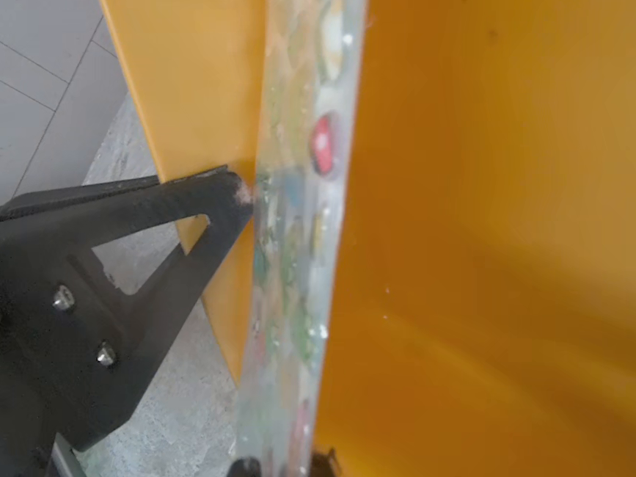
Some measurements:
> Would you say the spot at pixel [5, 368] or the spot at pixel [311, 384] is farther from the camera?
the spot at pixel [5, 368]
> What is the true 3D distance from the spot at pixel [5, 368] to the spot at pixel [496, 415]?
6.3 inches
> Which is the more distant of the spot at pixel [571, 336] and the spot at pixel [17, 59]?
the spot at pixel [17, 59]
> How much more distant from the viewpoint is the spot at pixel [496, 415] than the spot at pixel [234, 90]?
1.1 inches
